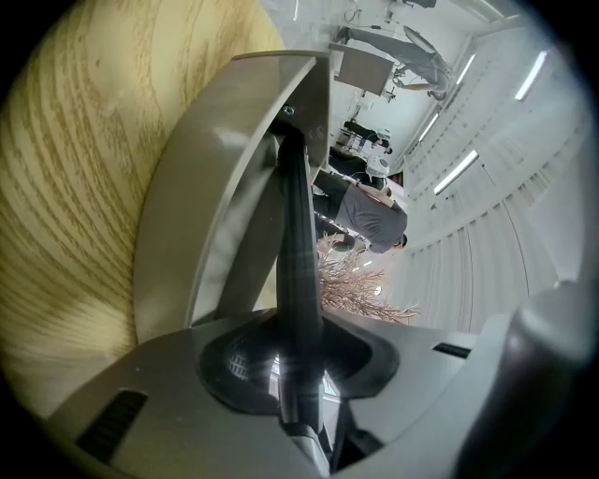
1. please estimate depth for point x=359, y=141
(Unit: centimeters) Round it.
Around 374 centimeters.
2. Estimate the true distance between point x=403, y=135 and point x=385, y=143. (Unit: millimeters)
Around 1722 millimeters.
